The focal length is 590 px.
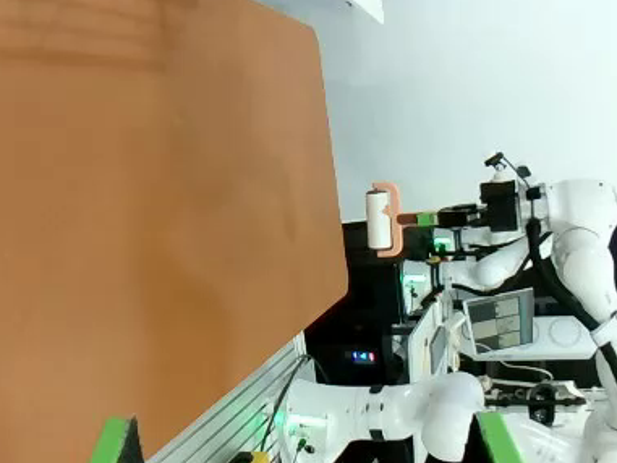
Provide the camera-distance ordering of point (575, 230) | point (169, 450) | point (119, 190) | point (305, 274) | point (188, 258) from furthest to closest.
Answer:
point (305, 274)
point (575, 230)
point (169, 450)
point (188, 258)
point (119, 190)

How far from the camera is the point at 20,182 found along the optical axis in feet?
1.533

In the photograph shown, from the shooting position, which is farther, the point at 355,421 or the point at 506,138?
the point at 506,138

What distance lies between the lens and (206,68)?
0.786 m

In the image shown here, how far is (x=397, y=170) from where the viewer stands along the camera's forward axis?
2112 millimetres

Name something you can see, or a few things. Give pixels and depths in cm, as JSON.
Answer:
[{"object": "roller", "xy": [379, 220], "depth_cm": 105.7}]

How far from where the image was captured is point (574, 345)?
394.8 cm

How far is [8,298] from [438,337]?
7.969 ft

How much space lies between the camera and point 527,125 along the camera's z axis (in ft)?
6.328

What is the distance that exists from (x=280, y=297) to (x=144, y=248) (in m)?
0.371

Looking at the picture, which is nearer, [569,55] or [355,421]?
[355,421]

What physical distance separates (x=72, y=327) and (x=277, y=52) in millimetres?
670

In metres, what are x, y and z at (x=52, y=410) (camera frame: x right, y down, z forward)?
(-0.230, 0.158, 0.475)

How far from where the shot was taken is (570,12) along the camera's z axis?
1777 mm

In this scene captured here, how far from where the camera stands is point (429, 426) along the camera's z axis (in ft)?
3.317

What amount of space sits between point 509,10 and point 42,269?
5.968ft

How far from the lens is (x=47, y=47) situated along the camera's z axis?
1.652ft

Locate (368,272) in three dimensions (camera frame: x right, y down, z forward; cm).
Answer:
(23.6, 16.1, 230.0)
